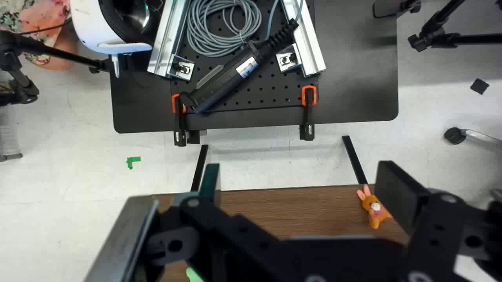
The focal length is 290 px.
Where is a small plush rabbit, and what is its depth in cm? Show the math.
Pixel: (379, 214)
Opposite edges: (358, 189), (381, 221)
Size in pixels = sqrt((381 - 358)^2 + (221 - 189)^2) = 39 px
Physical size ≈ 8.4 cm
Depth = focal length * physical size / size in pixels = 290 * 8.4 / 39 = 62.5 cm
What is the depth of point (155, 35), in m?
0.648
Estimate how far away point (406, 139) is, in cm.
136.9
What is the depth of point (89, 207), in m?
1.495
